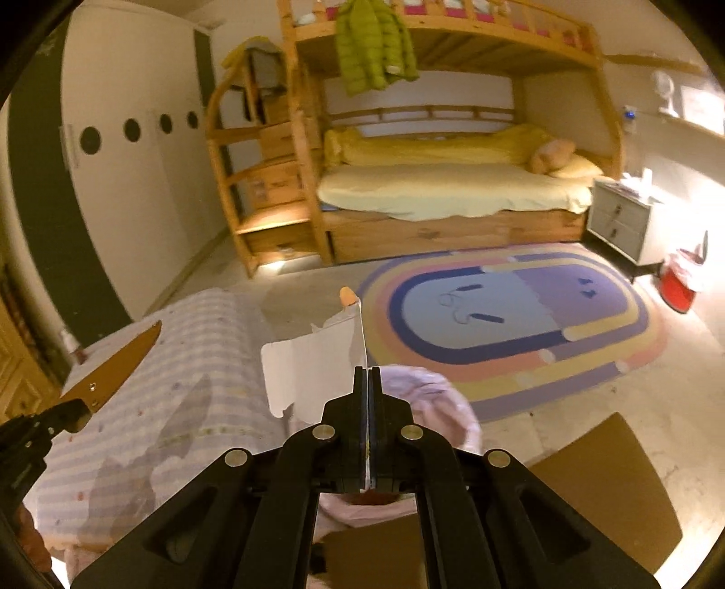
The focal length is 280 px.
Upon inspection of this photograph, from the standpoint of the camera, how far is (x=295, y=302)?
1203 millimetres

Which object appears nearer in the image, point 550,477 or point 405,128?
point 550,477

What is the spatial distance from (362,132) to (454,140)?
838 mm

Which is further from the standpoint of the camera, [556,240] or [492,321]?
[556,240]

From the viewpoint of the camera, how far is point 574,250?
125.3 cm

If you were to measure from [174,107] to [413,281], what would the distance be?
2.140m

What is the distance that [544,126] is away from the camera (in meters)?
1.712

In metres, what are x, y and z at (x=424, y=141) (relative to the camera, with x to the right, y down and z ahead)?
(0.515, -1.484, 2.123)

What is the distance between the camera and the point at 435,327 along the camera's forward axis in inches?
37.49

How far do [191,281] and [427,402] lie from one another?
1.739m

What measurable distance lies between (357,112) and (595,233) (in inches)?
84.81

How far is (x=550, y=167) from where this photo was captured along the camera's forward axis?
4.555ft

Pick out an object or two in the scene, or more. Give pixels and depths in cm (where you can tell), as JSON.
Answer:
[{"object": "bunk bed", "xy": [453, 190], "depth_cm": 120.0}, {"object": "red bin", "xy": [679, 281]}, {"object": "oval rug", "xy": [512, 313], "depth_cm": 94.5}, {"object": "flattened white paper carton", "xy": [312, 363]}, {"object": "brown chair seat", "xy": [602, 490]}]

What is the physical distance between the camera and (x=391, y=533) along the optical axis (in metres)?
0.244

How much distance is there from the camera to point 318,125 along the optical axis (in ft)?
5.312

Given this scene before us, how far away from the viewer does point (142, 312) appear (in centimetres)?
121.9

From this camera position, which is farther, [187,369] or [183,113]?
[183,113]

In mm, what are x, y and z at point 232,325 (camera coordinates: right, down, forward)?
(-228, 30, 440)
